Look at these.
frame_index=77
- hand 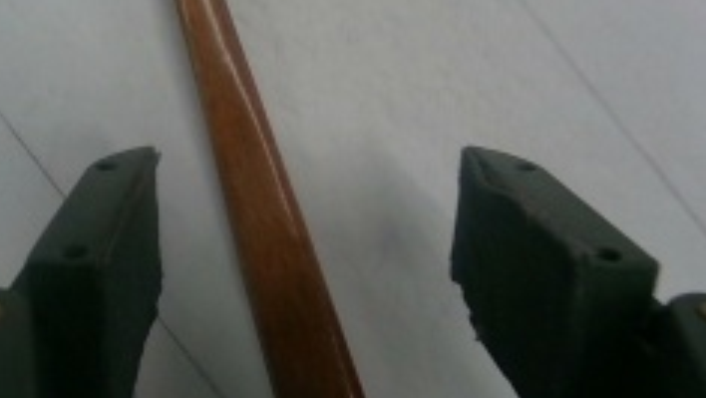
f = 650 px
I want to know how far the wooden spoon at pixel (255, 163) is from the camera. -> The camera is 4.7 inches from the wooden spoon at pixel (255, 163).
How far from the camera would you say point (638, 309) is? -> The camera is 2.9 inches from point (638, 309).
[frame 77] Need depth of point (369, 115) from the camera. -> About 5.1 inches.
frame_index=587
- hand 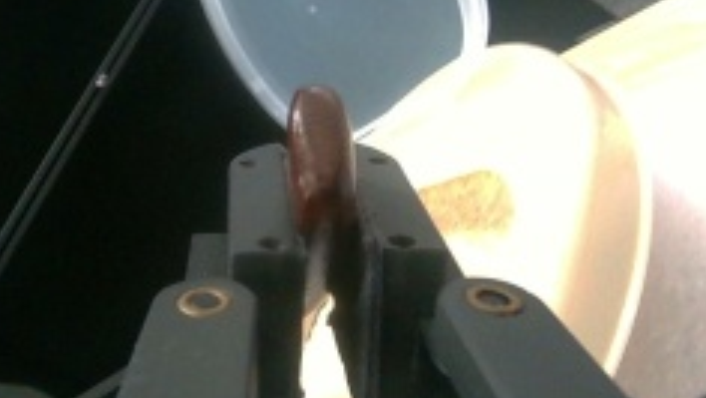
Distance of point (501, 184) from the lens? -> Maybe 8.3 inches.
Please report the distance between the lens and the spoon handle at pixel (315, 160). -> Roughly 3.5 inches from the viewpoint.
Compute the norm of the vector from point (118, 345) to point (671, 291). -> Somewhere around 44.9 inches.
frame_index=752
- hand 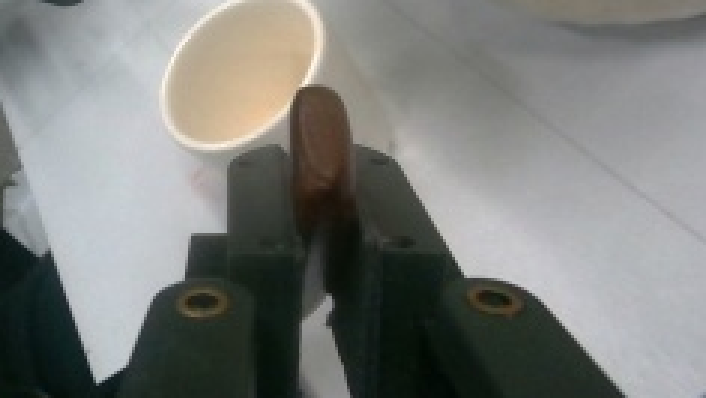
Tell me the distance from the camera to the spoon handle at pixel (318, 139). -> Maybe 3.6 inches.
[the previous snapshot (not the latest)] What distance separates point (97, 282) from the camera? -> 46.0 inches.
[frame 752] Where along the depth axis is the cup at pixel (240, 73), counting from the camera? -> Around 9.5 inches.
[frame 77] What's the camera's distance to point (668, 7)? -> Estimated at 5.5 inches.
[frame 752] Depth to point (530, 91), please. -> 9.5 inches.
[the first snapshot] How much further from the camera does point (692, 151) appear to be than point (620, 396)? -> 2.5 inches farther.
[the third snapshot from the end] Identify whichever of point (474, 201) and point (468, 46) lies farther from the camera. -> Probably point (468, 46).
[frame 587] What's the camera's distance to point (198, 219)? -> Its depth is about 50.5 inches.
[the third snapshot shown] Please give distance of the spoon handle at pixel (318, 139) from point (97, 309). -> It's about 9.0 inches.
